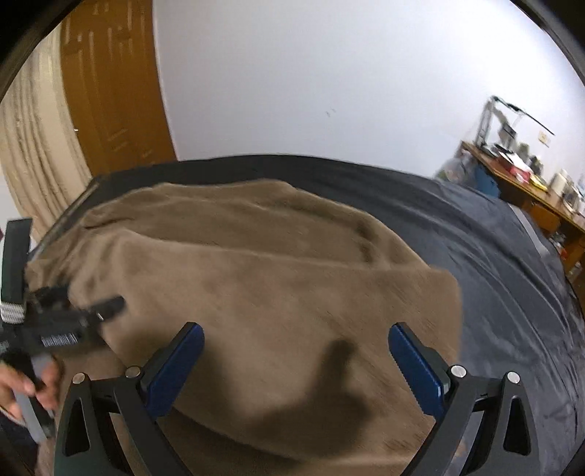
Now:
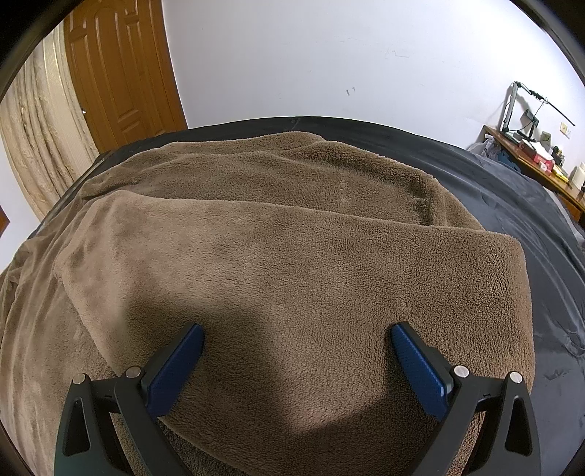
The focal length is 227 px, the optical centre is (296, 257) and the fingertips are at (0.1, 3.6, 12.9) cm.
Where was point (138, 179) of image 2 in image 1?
[135, 216]
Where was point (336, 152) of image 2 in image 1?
[299, 201]
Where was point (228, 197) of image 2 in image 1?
[213, 240]
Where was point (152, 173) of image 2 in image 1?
[148, 212]
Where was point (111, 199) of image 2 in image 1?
[116, 236]
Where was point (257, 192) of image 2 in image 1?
[235, 236]
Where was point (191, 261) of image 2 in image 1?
[186, 293]
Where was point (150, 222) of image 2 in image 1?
[152, 261]
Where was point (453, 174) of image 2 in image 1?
[408, 208]
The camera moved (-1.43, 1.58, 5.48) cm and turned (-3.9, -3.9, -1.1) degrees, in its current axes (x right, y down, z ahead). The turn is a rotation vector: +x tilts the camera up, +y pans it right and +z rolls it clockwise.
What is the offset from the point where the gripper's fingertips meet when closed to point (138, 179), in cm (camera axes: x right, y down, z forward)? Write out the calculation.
Same point in image 1: (135, 216)
Lens distortion: too large to triangulate
Estimated depth ≈ 19.5 cm
Right of the camera ≈ -17.5 cm
Down from the camera ≈ -8.7 cm
Offset = (right, down, depth) − fingertips = (-17.5, -8.7, 19.5) − (0.1, 3.6, 12.9) = (-17.6, -12.3, 6.6) cm
Between the fingers? no
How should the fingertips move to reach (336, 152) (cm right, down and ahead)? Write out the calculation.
Same point in image 1: (299, 201)
Lens distortion: too large to triangulate
Estimated depth ≈ 17.2 cm
Right of the camera ≈ 3.3 cm
Down from the camera ≈ -8.7 cm
Offset = (right, down, depth) − fingertips = (3.3, -8.7, 17.2) − (0.1, 3.6, 12.9) = (3.2, -12.3, 4.3) cm
Between the fingers? no
